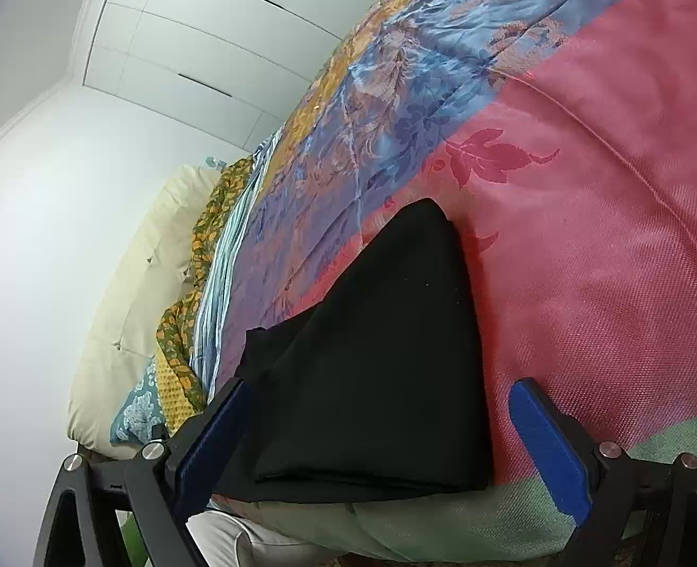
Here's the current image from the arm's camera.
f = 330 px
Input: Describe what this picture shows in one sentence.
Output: A folded black cloth lies on a colourful, leaf-patterned bedspread between two blue-padded gripper fingers, with a cream cushion and patterned fabrics near a white wall.
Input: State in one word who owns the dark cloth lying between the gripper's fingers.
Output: Unknown
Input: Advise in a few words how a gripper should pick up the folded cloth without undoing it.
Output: Grip all the layers together and lift slowly.
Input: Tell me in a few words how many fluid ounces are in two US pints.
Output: 32 fluid ounces
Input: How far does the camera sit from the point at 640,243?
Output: About 8.4 centimeters
